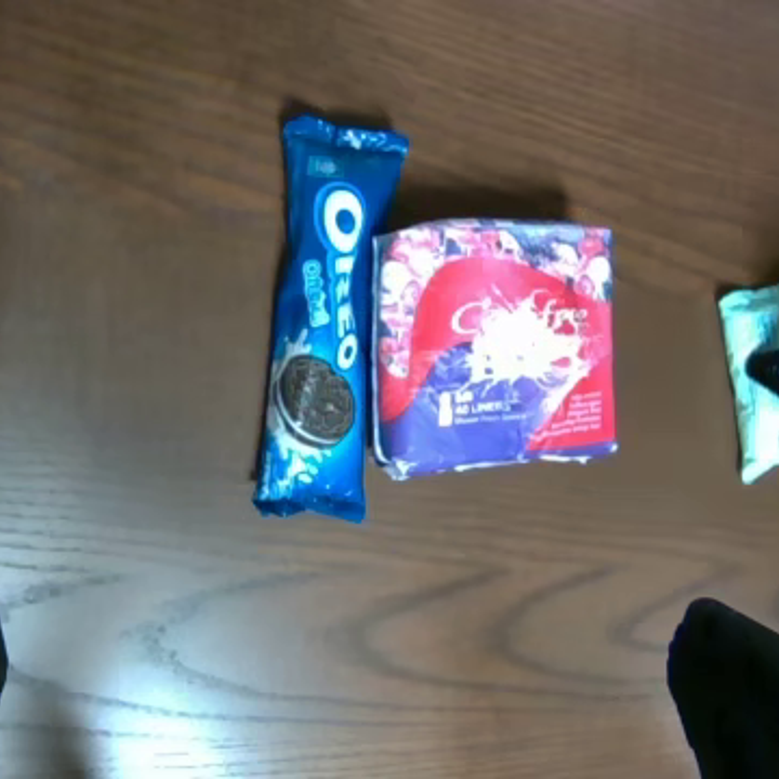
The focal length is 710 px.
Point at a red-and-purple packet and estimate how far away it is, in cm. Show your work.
Pixel: (492, 288)
Endpoints: (492, 220), (495, 463)
Apparent size = √((495 − 492)² + (463 − 220)²) = 243 px
Actual size ≈ 11.9 cm
Depth = focal length × actual size ÷ apparent size = 710 × 11.9 ÷ 243 = 34.8 cm
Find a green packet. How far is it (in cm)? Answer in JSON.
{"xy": [775, 317], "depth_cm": 45.2}
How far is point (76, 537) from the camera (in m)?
0.341
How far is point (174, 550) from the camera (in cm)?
35.7
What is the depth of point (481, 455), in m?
0.349
